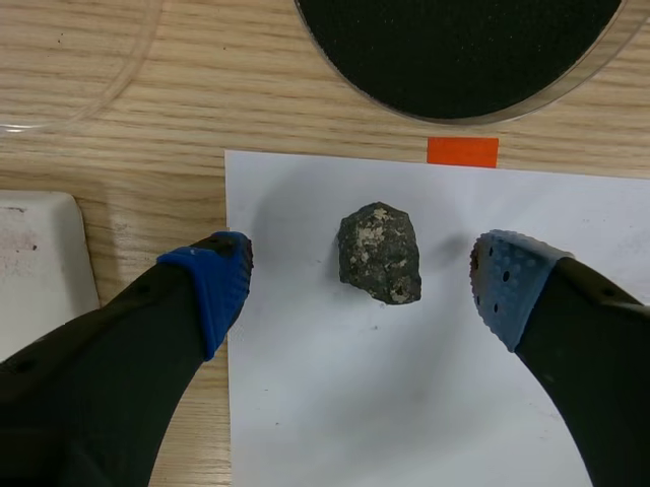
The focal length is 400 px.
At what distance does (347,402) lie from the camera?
0.476 feet

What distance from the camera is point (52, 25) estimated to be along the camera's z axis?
102mm

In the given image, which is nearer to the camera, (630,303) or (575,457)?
(630,303)

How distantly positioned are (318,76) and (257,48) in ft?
0.057

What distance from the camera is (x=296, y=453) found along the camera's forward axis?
0.505 ft

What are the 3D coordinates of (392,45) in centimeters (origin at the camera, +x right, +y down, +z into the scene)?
(1.6, -5.2, 10.1)

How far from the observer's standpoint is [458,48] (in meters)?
0.101

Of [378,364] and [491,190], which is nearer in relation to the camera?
[491,190]

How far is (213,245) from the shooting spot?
10.7cm

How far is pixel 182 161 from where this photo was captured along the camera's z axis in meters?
0.115

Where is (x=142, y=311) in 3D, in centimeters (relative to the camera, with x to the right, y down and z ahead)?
(-3.6, 1.2, 7.8)

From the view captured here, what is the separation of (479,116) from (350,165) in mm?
38

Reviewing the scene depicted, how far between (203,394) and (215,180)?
0.259 feet

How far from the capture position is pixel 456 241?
4.83 inches

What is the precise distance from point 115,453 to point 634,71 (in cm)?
15.1

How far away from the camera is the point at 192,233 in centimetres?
12.3

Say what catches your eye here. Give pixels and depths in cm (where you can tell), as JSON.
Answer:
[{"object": "white block", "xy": [41, 275], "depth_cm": 11.4}, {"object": "white sheet", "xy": [406, 405], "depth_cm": 14.5}, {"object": "clear dish", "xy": [61, 60]}]

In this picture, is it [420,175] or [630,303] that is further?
[420,175]
